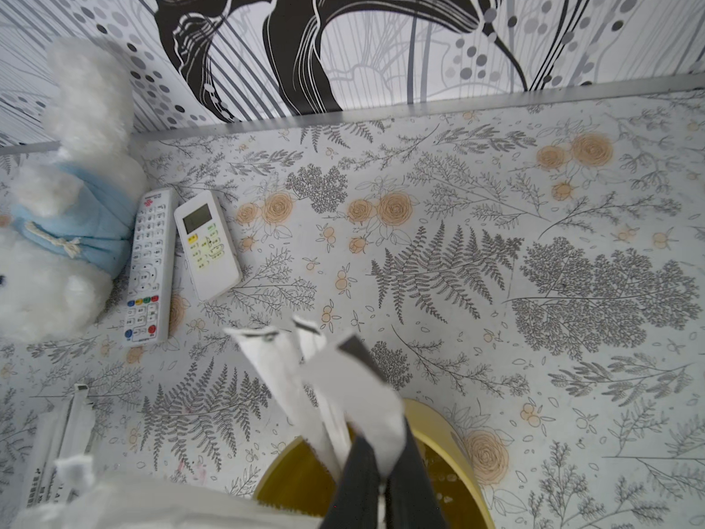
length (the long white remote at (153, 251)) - 17.7cm
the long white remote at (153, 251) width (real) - 5.1cm
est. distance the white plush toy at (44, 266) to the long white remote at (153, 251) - 8.9cm
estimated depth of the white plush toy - 30.5cm
